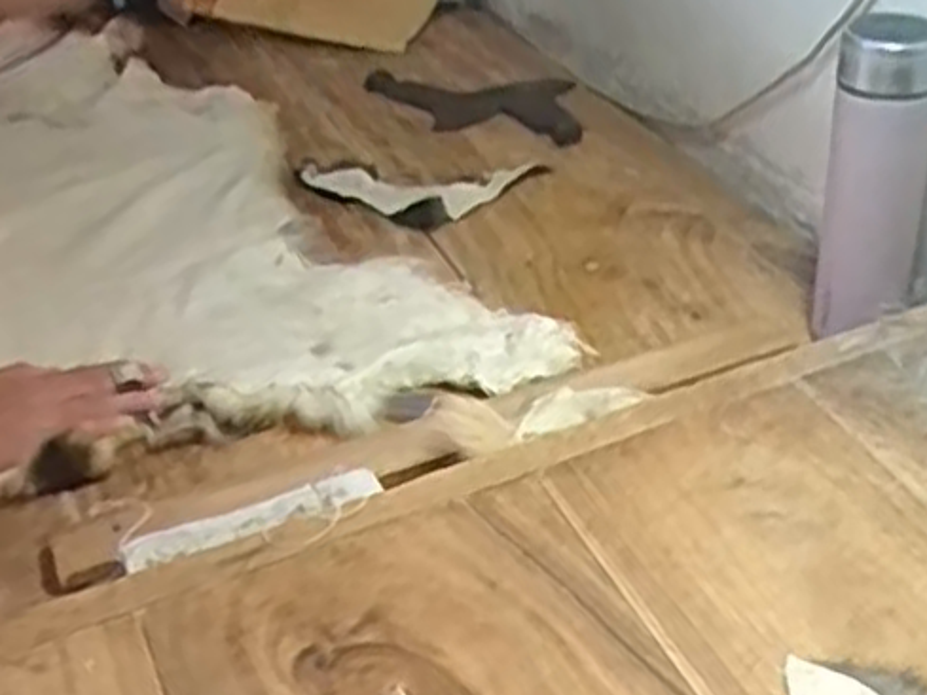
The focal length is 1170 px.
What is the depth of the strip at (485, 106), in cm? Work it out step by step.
Edge pixels: (365, 80), (572, 89)
Actual size: about 21.7 cm
Size in the image = sqrt((572 - 365)^2 + (89 - 80)^2) = 207 px
Distance = focal length * actual size / size in the image = 1170 * 21.7 / 207 = 122.7 cm
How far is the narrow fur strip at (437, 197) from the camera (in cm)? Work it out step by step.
Edge pixels: (296, 172), (545, 172)
Actual size: about 22.6 cm
Size in the image = 545 - 296 = 249 px
Distance = focal length * actual size / size in the image = 1170 * 22.6 / 249 = 106.2 cm
